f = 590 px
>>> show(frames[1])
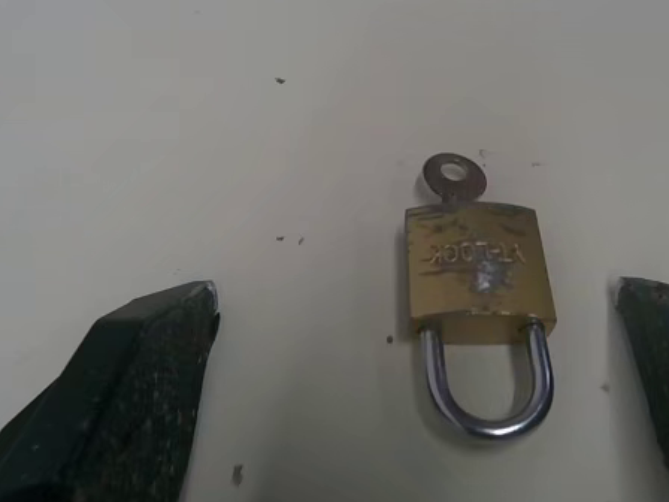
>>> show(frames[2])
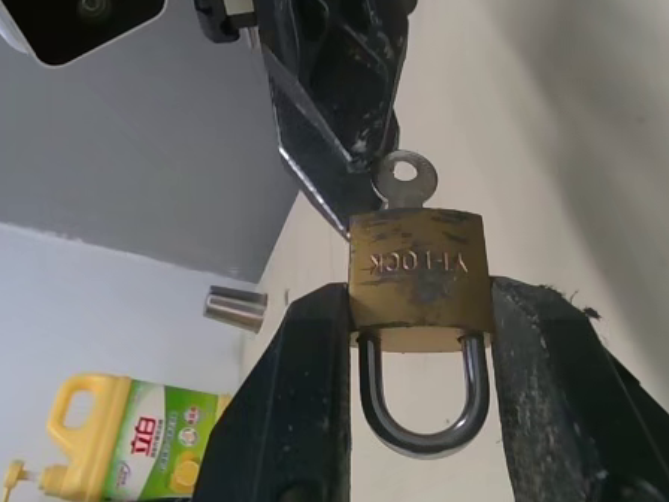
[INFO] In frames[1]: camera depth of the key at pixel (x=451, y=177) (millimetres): 117
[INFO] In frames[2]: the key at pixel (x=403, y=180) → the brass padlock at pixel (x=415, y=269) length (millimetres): 23
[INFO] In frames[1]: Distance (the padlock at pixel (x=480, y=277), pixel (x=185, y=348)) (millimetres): 46
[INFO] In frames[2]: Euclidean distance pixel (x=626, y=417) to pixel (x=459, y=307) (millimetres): 32
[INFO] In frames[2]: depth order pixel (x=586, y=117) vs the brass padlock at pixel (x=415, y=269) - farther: pixel (x=586, y=117)
